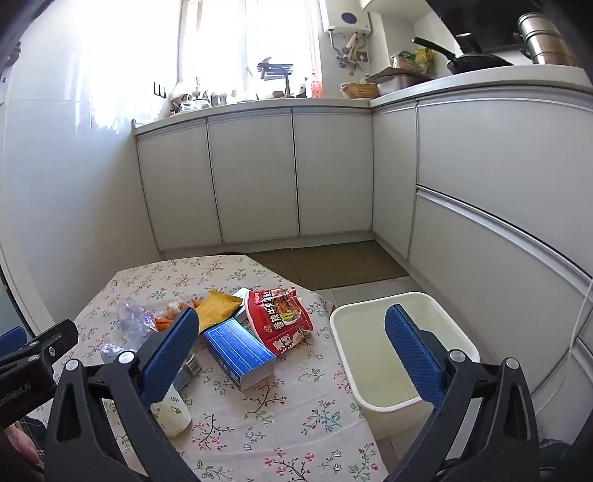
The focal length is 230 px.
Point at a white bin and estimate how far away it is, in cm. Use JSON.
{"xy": [384, 390], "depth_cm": 42.7}
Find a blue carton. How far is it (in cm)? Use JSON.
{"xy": [241, 355], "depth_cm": 27.1}
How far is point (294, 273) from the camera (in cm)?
101.8
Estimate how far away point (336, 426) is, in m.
0.199
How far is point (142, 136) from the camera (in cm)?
86.5
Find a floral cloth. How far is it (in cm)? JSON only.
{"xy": [299, 425], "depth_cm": 20.7}
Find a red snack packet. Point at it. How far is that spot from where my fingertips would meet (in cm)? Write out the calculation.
Where the fingertips would meet: at (294, 308), depth ≈ 12.9 cm
Red snack packet: at (278, 318), depth ≈ 32.8 cm
Ahead = object depth − fingertip depth = 32.8 − 12.9 = 19.9 cm
Right of the fingertips ≈ -2.1 cm
Down from the fingertips ≈ 7.3 cm
Straight-line distance = √(ahead² + right² + down²) = √(19.9² + (-2.1)² + 7.3²) = 21.3 cm
